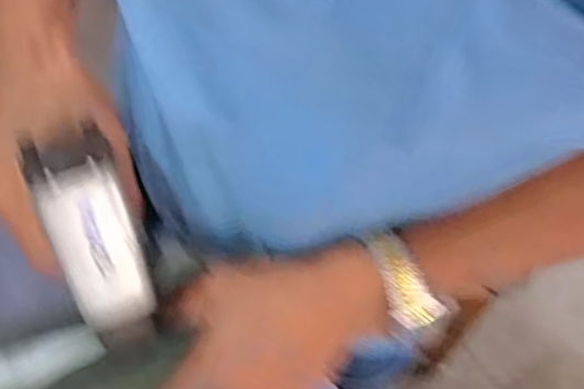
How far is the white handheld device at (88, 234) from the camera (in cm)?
33.1
